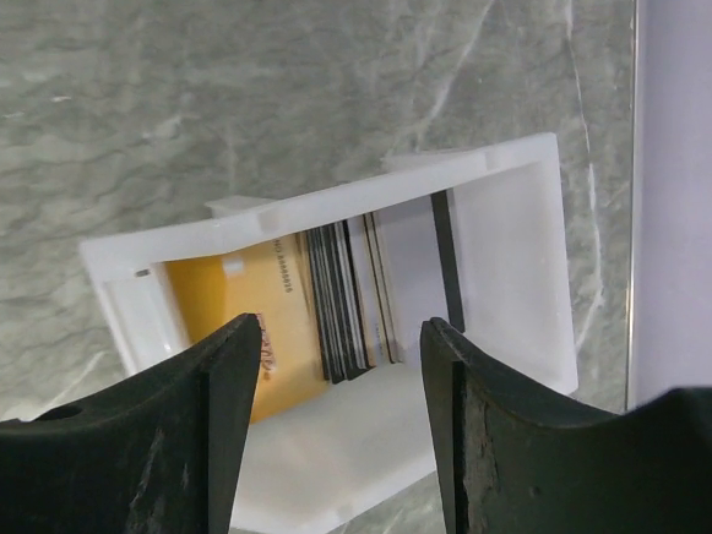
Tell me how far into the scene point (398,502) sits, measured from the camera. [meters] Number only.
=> 0.292
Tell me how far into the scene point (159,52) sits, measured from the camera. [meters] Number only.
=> 0.196
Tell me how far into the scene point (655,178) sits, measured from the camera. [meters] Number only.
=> 0.381
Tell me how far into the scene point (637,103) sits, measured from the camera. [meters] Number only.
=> 0.328
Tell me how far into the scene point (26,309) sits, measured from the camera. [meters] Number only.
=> 0.190
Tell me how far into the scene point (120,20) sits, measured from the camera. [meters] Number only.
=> 0.188
